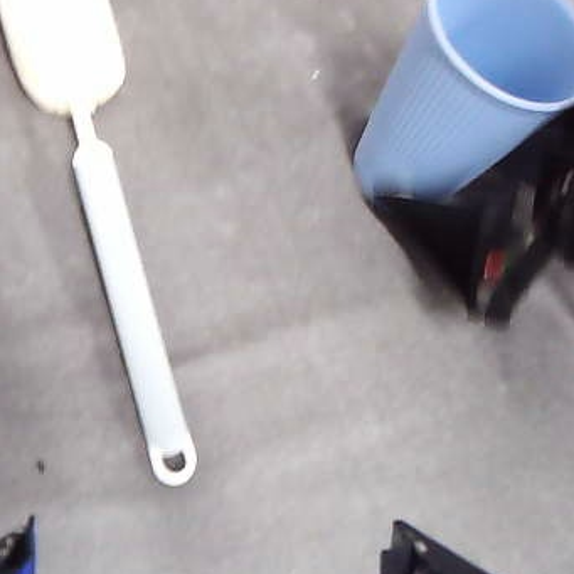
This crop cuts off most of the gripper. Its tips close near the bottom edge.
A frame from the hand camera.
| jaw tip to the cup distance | 35 centimeters |
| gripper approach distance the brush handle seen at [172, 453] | 20 centimeters |
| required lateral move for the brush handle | Left |
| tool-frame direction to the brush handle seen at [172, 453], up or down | Down |
